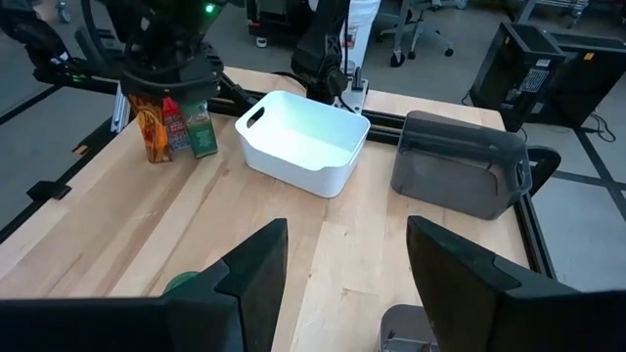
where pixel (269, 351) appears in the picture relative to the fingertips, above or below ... below
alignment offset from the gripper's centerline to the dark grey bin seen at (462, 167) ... right by 21.8 cm; down by 10.3 cm
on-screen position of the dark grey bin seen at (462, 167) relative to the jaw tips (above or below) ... above
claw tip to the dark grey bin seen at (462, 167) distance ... 43.9 cm
